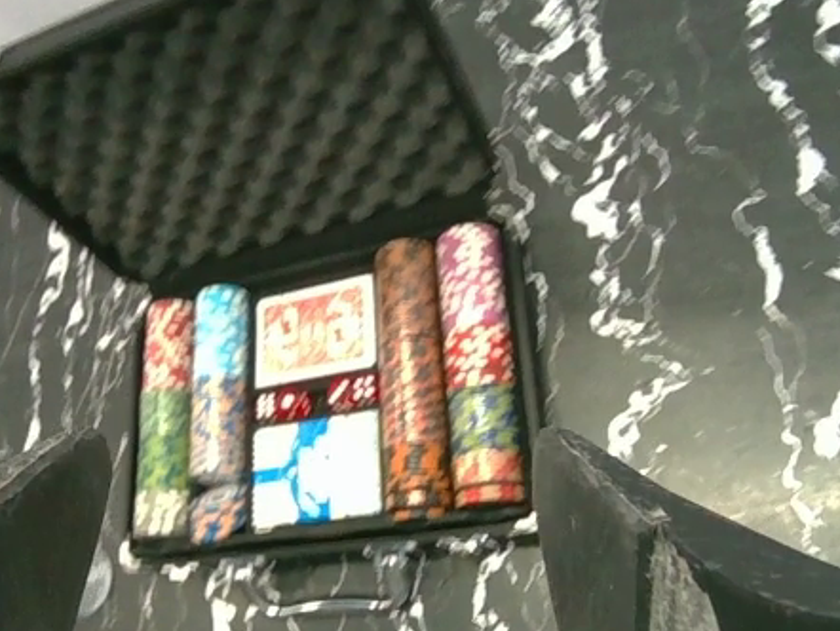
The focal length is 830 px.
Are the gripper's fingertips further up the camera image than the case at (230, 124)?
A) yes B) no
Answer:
B
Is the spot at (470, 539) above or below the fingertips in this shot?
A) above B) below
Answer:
B
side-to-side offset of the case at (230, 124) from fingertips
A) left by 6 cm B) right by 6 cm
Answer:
A
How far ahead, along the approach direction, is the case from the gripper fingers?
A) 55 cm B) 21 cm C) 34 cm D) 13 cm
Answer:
C
